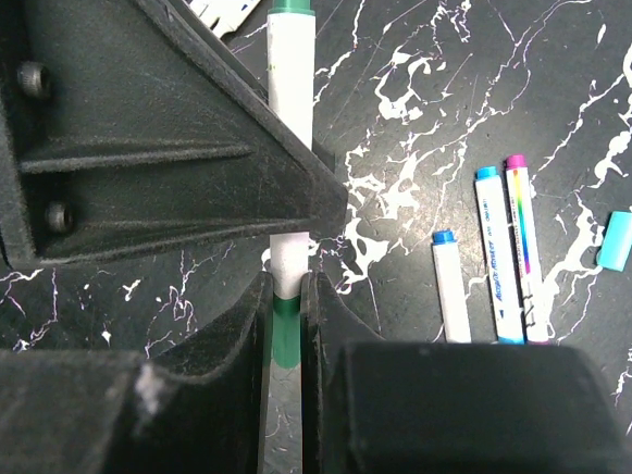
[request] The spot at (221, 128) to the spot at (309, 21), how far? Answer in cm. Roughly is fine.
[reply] Best guess: 4 centimeters.
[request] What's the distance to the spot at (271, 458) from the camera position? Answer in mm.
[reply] It's roughly 254 millimeters from the lens.
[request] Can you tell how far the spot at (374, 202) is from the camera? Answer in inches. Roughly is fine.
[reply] Roughly 10 inches.
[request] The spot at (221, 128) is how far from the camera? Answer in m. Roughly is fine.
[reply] Estimated at 0.10 meters.
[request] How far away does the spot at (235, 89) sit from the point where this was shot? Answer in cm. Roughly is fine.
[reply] It's 10 centimeters away.
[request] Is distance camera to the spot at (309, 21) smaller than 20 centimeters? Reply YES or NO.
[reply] YES.
